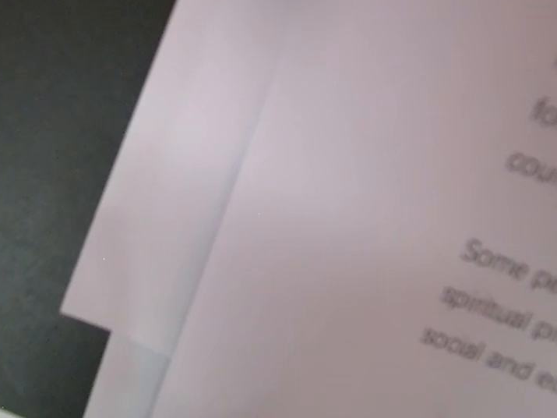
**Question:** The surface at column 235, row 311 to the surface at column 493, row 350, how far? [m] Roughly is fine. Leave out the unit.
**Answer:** 0.04

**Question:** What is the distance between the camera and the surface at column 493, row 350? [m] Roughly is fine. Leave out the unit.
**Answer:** 0.09

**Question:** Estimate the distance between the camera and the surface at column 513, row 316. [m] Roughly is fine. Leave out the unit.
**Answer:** 0.09

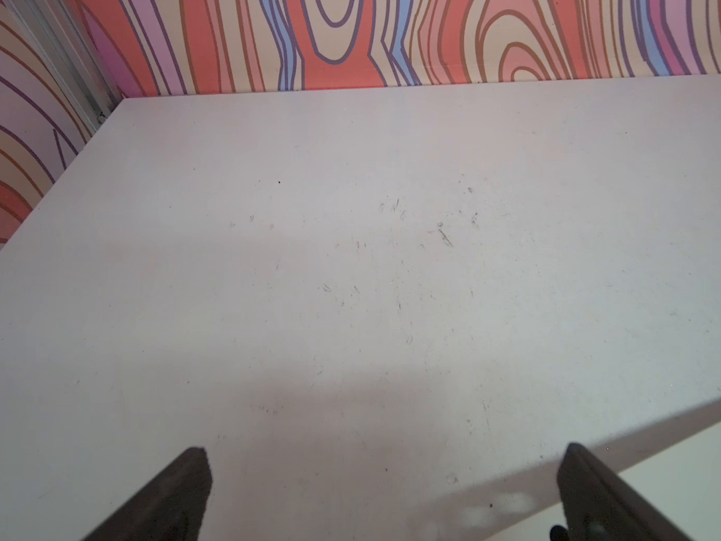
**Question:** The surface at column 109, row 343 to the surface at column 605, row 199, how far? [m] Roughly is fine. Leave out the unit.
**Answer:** 0.33

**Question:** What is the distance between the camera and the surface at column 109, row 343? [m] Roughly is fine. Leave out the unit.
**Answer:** 0.20

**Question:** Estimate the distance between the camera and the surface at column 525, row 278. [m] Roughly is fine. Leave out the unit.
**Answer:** 0.21

